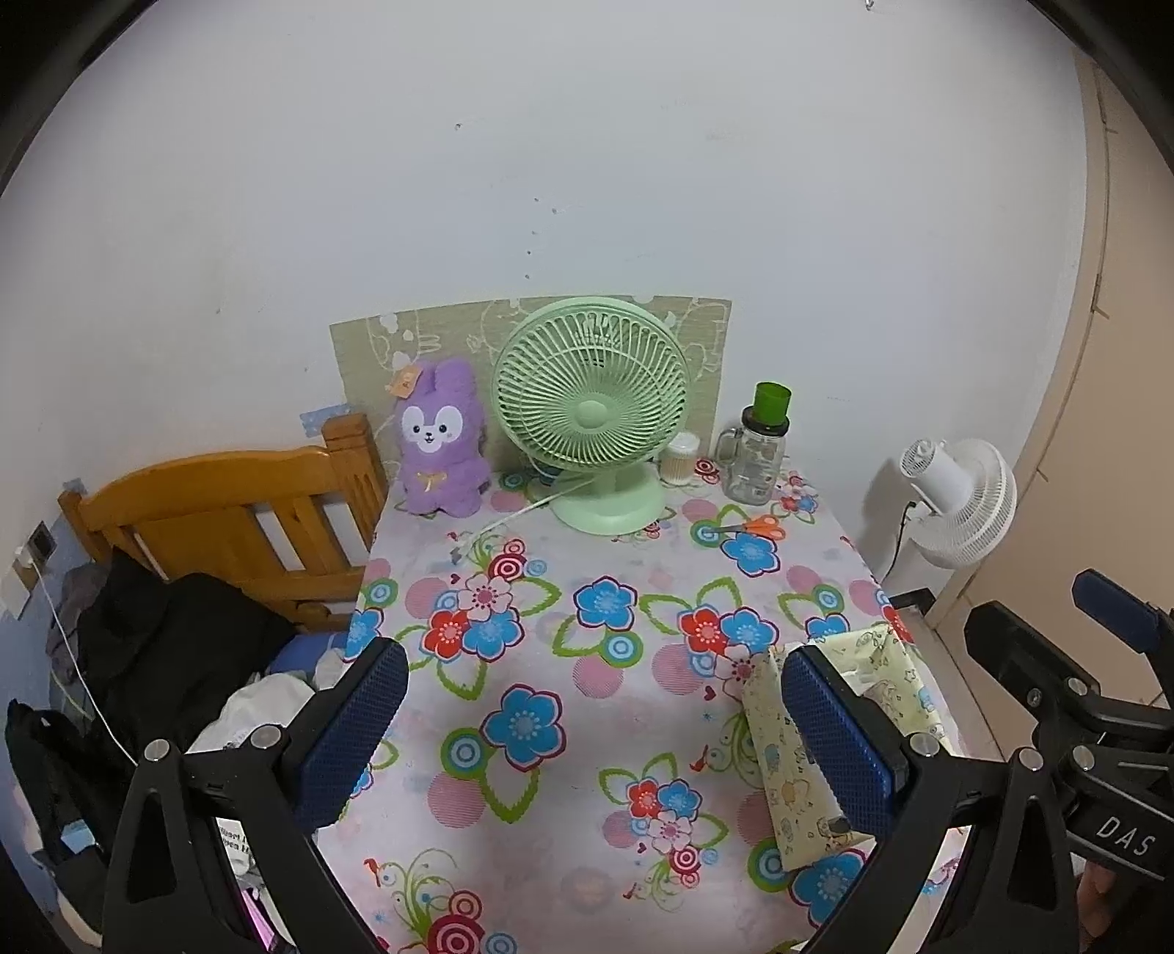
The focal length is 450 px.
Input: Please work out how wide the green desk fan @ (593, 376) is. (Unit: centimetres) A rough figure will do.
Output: It measures about 21 centimetres.
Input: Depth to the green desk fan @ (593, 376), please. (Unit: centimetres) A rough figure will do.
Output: Close to 43 centimetres.
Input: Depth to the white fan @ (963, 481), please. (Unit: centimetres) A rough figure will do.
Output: Somewhere near 68 centimetres.
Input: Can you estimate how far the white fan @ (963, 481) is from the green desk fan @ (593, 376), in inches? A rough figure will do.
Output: Close to 31 inches.
